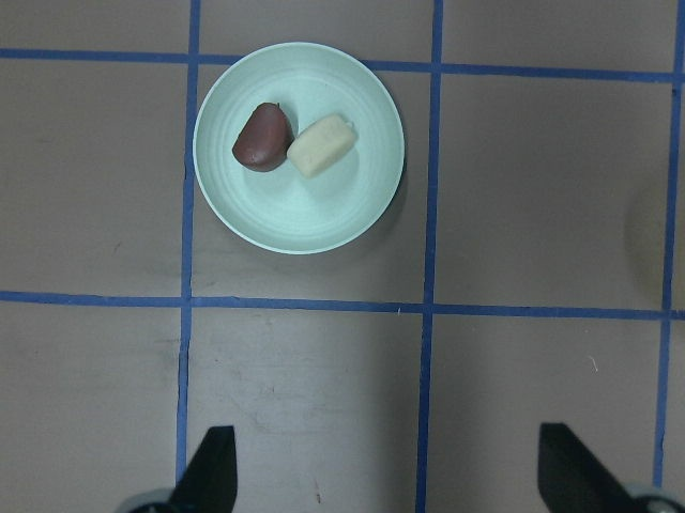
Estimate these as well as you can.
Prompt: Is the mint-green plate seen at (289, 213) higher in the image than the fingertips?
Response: Yes.

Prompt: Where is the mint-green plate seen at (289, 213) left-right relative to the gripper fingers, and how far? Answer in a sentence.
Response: It's 6.8 centimetres left.

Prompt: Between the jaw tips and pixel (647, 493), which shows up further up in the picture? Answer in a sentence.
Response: The jaw tips are further up in the picture.

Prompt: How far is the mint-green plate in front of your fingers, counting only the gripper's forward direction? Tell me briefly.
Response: Around 33.9 centimetres forward.

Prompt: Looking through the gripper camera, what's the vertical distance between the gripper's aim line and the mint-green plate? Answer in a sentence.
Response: Nudge it 6.7 centimetres up.

